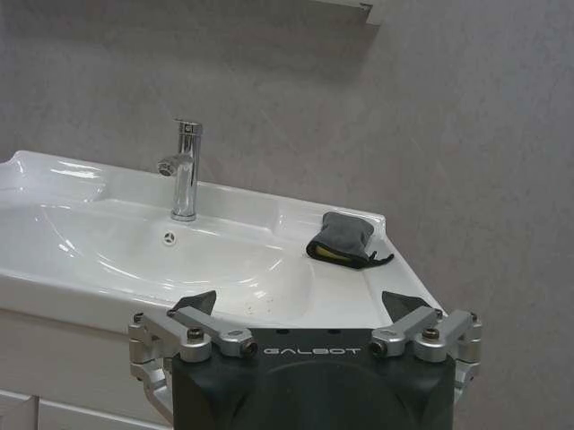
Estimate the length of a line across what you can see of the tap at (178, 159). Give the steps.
Actual span: about 19.3 cm
Edge pixels: (174, 219), (181, 120)
Apparent span = sqrt((181 - 174)^2 + (219 - 120)^2) = 99 px
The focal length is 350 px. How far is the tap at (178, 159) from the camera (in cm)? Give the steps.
Distance = focal length * actual span / apparent span = 350 * 19.3 / 99 = 68.2 cm
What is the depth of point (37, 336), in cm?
32.1
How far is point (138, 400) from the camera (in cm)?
32.8
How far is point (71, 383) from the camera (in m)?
0.332
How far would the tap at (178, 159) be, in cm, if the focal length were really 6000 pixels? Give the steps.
Distance = focal length * actual span / apparent span = 6000 * 19.3 / 99 = 1169.7 cm
